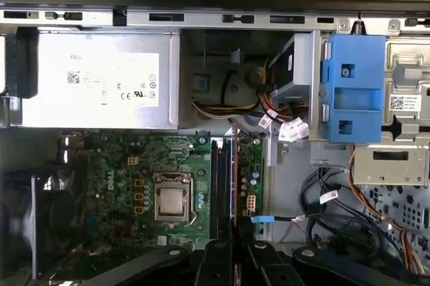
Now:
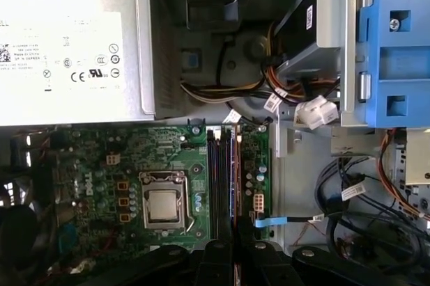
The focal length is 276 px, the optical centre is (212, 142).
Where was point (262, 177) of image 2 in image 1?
[255, 182]
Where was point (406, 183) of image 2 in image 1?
[354, 183]
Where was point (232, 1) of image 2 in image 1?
[236, 49]
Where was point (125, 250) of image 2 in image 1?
[136, 238]
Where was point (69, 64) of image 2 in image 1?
[120, 87]
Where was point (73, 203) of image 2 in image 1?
[97, 195]
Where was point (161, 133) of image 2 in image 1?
[173, 141]
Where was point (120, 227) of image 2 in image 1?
[134, 219]
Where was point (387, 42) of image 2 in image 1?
[340, 84]
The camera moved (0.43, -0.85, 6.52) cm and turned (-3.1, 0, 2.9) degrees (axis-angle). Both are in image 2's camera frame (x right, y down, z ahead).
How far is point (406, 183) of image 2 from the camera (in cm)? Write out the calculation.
Match in image 1: (354, 183)
Lens distortion: small
Corrected for the turn = (354, 183) rotated by (3.1, 0, -2.9) degrees = (355, 161)
Shift in x = 355 − 406 = -51 px
Pixels from centre = 355 − 212 = 143 px
Depth = (focal length × move right − pixels from centre × move ahead) / shift = (276 × 0.43 − 143 × 6.52) / (-51) = (118.68 − 932.36) / (-51) = -813.68 / (-51) = 16.0 cm
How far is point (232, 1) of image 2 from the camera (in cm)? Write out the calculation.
Match in image 1: (236, 49)
Lens distortion: small
Corrected for the turn = (236, 49) rotated by (3.1, 0, -2.9) degrees = (231, 31)
Shift in y = 31 − 1 = 30 px
Pixels from centre = 31 − 142 = -111 px
Depth = (focal length × move down − pixels from centre × move ahead) / shift = (276 × (-0.85) − (-111) × 6.52) / 30 = (-234.6 − (-723.72)) / 30 = 489.12 / 30 = 16.3 cm
